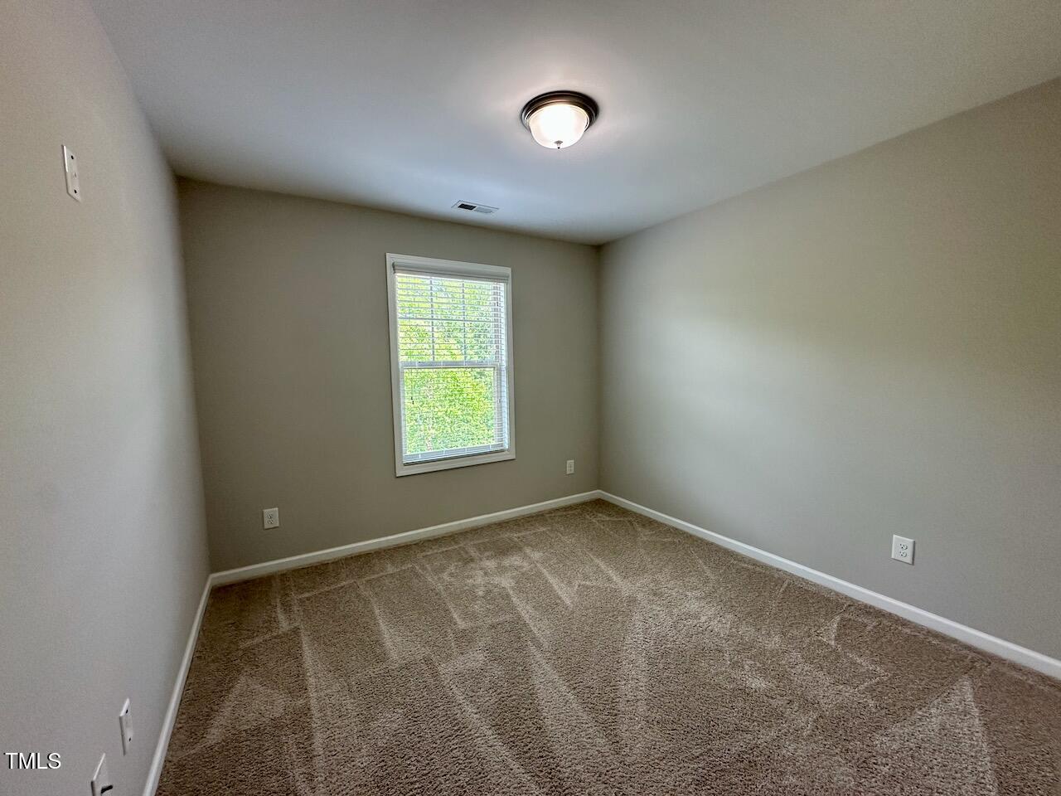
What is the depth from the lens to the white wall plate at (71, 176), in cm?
105.8
